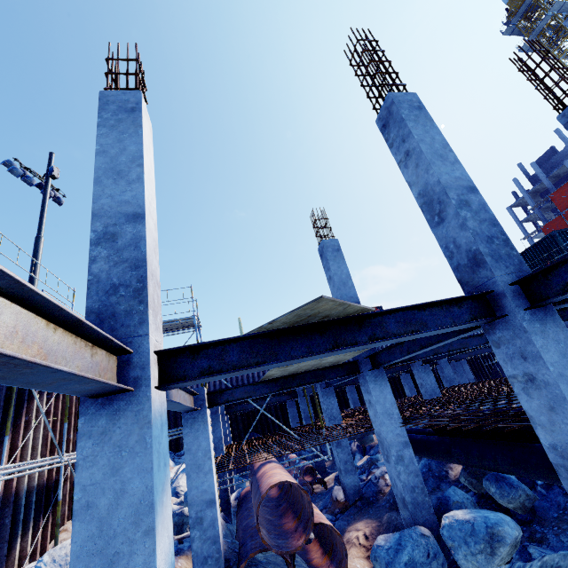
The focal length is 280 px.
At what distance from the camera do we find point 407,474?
7.14 metres

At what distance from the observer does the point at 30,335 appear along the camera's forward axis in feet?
5.26

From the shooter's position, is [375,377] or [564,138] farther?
[564,138]

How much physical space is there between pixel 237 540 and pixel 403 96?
1115 centimetres

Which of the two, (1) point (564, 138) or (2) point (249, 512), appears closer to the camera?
(2) point (249, 512)

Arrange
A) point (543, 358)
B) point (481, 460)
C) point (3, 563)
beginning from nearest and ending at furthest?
1. point (543, 358)
2. point (481, 460)
3. point (3, 563)

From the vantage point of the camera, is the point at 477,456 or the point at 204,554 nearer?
the point at 204,554

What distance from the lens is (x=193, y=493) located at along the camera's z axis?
639cm

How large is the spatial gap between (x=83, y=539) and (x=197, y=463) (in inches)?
197

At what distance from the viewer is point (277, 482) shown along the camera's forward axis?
21.2 ft

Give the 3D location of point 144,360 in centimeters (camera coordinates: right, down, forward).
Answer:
(-137, 75, 279)

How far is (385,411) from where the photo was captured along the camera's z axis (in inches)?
304

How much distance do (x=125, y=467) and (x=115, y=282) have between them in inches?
70.1

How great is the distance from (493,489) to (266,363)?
7819 mm

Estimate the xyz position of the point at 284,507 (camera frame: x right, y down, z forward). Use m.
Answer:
(0.01, 6.71, 8.54)

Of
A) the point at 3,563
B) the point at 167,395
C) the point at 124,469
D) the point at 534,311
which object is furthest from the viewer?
the point at 3,563

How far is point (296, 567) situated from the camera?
670 centimetres

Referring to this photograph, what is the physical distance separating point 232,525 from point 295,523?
4.17 metres

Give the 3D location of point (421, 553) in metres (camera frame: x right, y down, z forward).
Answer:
(2.97, 5.83, 6.15)

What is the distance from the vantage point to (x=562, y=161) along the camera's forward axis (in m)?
53.2

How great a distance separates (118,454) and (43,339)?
53.0 inches

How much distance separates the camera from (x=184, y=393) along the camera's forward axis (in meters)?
6.07

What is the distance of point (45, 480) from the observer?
964cm
